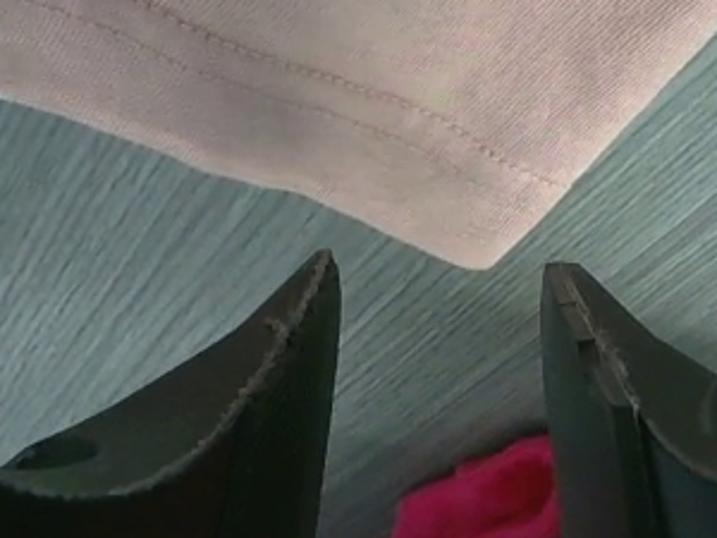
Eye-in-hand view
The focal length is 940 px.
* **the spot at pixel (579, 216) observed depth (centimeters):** 18.4
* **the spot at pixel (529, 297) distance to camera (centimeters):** 20.7
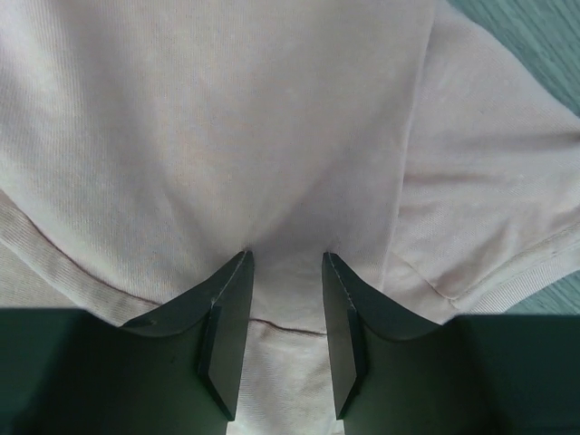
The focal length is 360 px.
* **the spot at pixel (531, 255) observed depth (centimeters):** 16.9
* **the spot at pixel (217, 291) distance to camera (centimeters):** 9.7
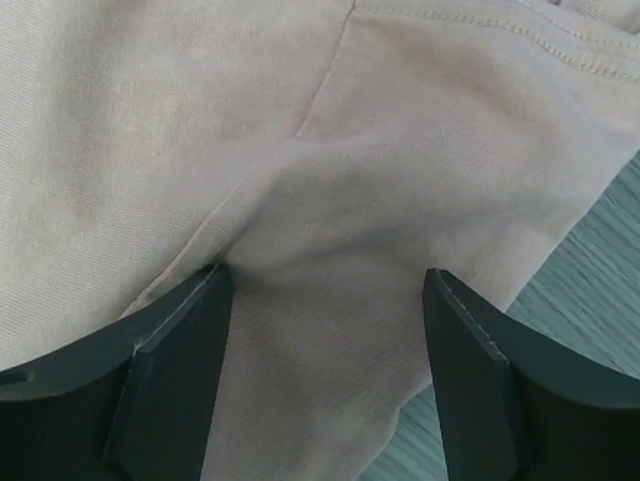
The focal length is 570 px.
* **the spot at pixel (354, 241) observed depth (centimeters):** 14.7
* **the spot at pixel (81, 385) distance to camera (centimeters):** 7.0
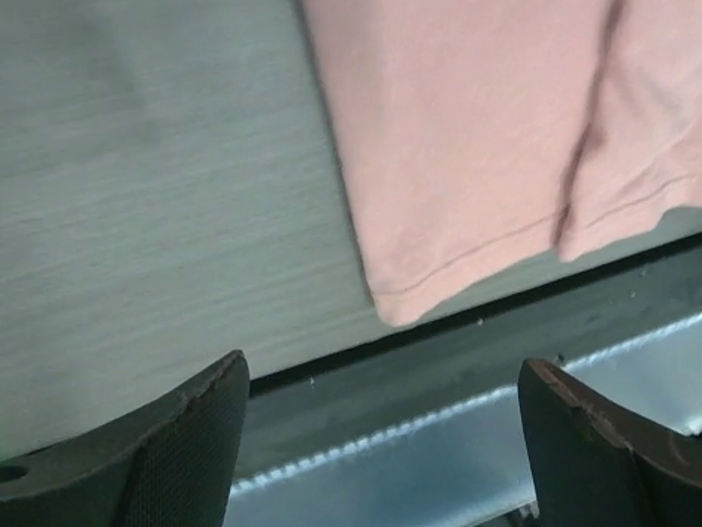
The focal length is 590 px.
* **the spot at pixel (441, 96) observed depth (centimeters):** 20.6
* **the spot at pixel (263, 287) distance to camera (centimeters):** 25.6
